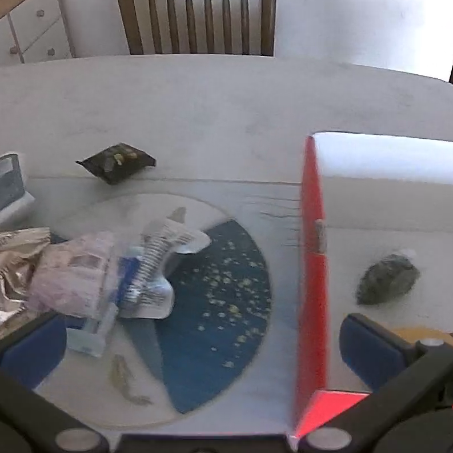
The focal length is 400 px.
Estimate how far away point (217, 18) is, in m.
1.066
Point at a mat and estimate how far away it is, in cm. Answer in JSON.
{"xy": [215, 313], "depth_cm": 32.1}
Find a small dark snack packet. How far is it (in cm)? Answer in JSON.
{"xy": [116, 162], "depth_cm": 41.3}
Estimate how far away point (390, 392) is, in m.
0.064
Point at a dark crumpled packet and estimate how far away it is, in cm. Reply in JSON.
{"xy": [389, 279], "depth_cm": 30.1}
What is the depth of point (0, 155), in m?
0.473
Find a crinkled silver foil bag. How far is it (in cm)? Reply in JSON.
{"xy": [3, 262], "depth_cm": 29.0}
